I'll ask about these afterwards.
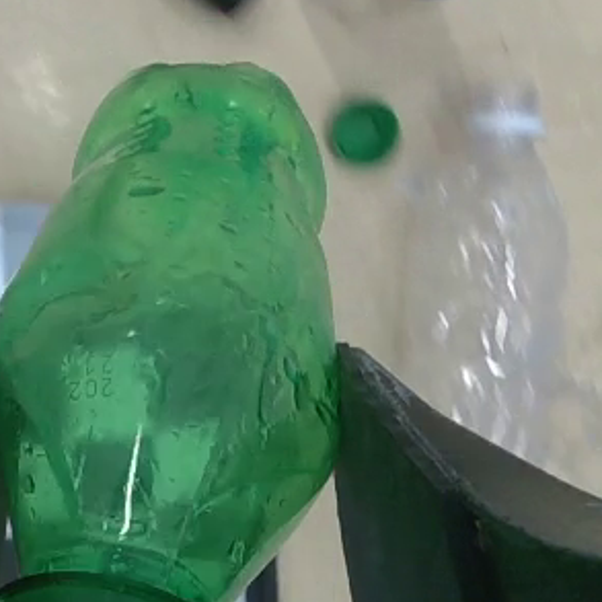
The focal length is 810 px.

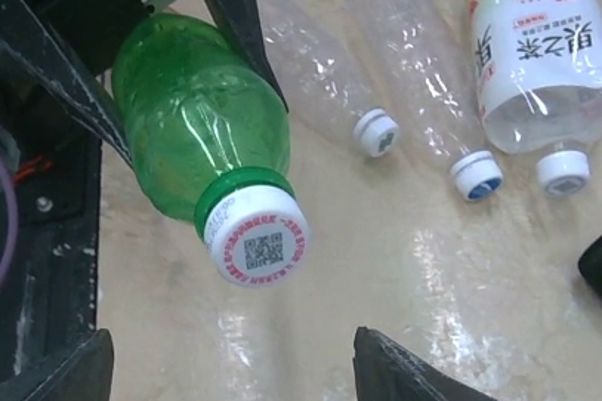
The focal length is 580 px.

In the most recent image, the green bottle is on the left.
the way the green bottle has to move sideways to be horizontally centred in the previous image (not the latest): right.
